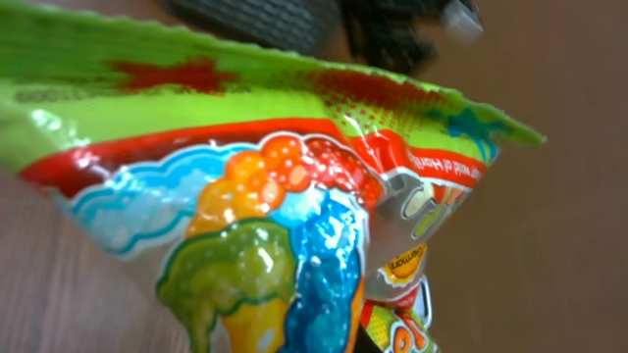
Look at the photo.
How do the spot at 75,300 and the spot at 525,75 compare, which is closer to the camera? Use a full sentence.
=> Of the two, the spot at 75,300 and the spot at 525,75, the one nearest the camera is the spot at 75,300.
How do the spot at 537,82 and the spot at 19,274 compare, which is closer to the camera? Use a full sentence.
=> Of the two, the spot at 537,82 and the spot at 19,274, the one nearest the camera is the spot at 19,274.
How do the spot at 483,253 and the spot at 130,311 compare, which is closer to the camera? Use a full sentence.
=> Of the two, the spot at 483,253 and the spot at 130,311, the one nearest the camera is the spot at 130,311.
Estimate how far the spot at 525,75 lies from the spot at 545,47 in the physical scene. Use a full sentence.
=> From the spot at 545,47 to the spot at 525,75 it is 5.2 cm.
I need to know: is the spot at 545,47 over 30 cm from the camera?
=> yes
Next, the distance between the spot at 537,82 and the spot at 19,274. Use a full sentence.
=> Taking depth into account, the spot at 537,82 and the spot at 19,274 are 77.7 cm apart.
